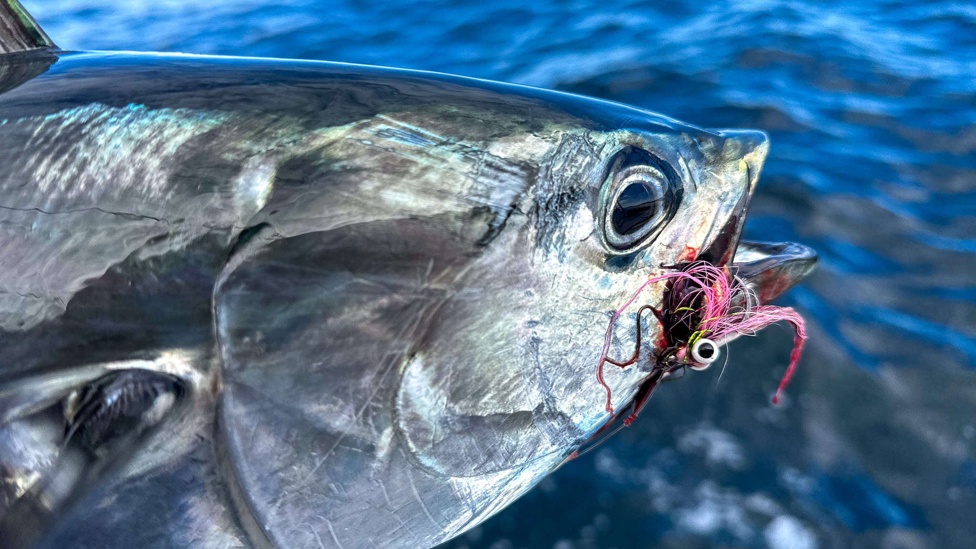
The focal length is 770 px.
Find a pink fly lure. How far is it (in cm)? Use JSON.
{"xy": [712, 317], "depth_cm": 20.8}
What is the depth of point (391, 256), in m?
0.183
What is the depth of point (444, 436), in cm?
19.2
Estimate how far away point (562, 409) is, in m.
0.202
